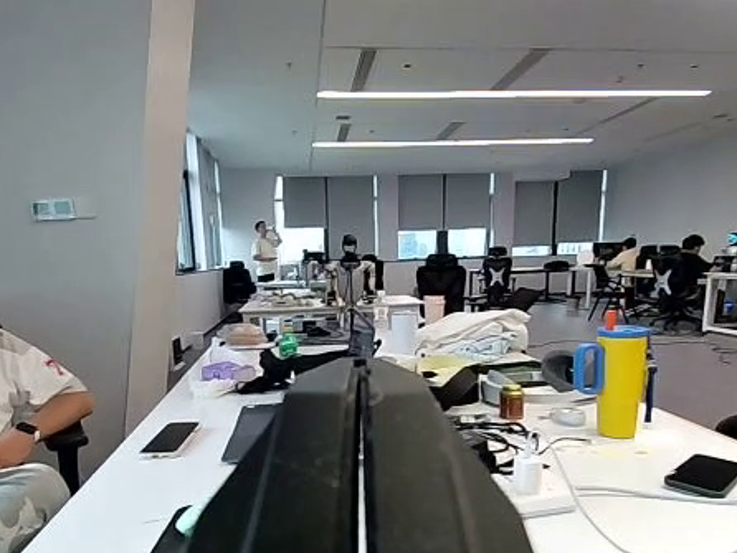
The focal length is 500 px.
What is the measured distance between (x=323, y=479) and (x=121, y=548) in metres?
0.706

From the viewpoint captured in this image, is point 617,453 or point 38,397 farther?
point 38,397

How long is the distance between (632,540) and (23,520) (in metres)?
0.898

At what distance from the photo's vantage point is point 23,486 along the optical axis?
0.788 metres

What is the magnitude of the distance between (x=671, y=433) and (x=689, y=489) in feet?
0.873

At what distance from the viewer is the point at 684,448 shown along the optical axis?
874 mm

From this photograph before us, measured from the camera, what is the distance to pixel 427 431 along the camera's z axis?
0.070m

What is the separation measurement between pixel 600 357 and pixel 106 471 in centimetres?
92.9

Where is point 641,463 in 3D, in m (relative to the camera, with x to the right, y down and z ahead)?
(0.458, 0.314, 0.822)

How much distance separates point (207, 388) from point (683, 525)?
1.093m

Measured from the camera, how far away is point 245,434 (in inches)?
39.10

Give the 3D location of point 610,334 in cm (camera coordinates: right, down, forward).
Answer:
(44.9, 11.0, 93.7)

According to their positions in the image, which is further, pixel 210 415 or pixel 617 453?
pixel 210 415

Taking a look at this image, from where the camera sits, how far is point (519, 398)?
1.061 m

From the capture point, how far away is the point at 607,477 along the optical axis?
768mm

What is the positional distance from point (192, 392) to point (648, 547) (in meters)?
1.103

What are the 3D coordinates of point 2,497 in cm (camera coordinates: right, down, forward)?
(-59.6, 35.9, 76.1)

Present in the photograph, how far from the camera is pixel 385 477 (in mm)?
62

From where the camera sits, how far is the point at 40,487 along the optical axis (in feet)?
2.607

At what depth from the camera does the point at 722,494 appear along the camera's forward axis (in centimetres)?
69.7
